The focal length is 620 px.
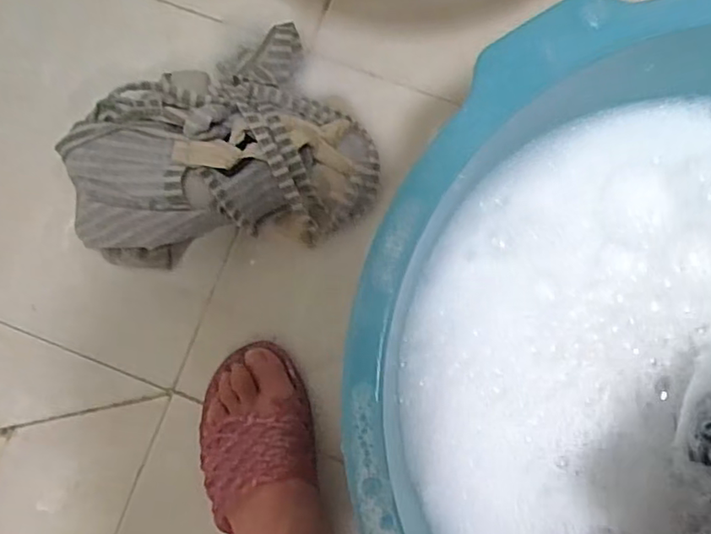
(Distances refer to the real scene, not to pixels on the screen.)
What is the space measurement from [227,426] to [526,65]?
319 mm

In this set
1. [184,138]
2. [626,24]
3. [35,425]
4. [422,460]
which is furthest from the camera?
[35,425]

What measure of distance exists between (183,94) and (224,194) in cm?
7.4

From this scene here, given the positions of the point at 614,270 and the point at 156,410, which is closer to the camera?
the point at 614,270

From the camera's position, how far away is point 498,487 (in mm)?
355

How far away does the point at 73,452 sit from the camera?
48.9cm

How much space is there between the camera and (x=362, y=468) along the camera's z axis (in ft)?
0.930

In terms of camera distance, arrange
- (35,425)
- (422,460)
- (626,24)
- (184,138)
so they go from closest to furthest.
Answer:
(626,24)
(422,460)
(184,138)
(35,425)

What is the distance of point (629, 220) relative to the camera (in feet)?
1.204

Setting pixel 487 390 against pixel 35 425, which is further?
pixel 35 425

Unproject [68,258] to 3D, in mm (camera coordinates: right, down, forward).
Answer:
(-226, -7, 485)

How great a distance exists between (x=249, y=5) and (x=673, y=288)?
1.276ft

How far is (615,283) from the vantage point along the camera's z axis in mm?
363

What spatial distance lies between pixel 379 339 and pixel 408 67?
0.294 metres

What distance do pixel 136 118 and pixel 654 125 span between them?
337mm

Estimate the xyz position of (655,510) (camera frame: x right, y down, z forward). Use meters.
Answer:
(0.175, 0.142, 0.359)

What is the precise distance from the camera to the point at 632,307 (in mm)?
360

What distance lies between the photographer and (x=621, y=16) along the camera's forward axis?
11.64 inches

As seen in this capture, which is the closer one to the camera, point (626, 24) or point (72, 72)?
point (626, 24)

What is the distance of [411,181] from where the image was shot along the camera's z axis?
29.6cm

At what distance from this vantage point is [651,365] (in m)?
0.363

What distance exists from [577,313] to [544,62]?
0.147 meters

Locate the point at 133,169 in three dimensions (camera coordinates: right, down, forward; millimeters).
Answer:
(-153, -67, 426)
